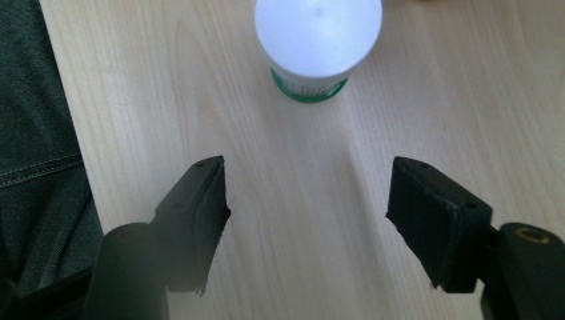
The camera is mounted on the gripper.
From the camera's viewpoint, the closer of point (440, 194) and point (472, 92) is point (440, 194).
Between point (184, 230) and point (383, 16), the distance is 136 mm.
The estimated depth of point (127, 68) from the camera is 153 mm.
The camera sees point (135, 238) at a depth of 67 mm.
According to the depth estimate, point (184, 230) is 68 mm from the camera.
